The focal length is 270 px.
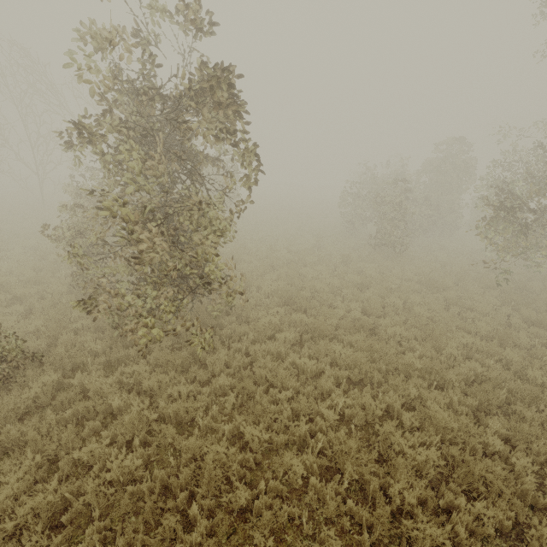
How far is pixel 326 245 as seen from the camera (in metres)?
16.8

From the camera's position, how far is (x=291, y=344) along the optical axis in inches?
316

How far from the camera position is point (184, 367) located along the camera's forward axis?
699cm

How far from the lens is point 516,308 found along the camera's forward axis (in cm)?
1117

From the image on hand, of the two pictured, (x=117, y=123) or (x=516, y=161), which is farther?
(x=516, y=161)

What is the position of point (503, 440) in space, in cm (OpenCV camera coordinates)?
(483, 350, 573)

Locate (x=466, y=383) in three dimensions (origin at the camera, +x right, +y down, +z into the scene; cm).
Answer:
(511, 291, 725)

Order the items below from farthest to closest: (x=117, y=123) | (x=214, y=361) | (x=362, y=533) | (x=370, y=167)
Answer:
(x=370, y=167), (x=214, y=361), (x=117, y=123), (x=362, y=533)

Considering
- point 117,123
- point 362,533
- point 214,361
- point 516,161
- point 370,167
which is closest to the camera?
point 362,533

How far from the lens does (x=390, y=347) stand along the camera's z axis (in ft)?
26.3

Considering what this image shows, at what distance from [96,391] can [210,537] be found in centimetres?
372

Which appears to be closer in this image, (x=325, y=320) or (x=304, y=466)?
(x=304, y=466)

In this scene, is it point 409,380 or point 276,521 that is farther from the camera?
point 409,380

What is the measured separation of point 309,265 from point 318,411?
886cm

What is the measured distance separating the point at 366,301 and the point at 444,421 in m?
5.84

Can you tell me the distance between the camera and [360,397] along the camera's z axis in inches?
251

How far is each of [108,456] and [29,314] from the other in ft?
22.4

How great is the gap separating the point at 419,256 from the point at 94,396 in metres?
17.3

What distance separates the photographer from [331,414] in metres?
5.61

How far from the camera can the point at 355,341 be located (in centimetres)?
809

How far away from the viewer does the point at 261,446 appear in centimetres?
521
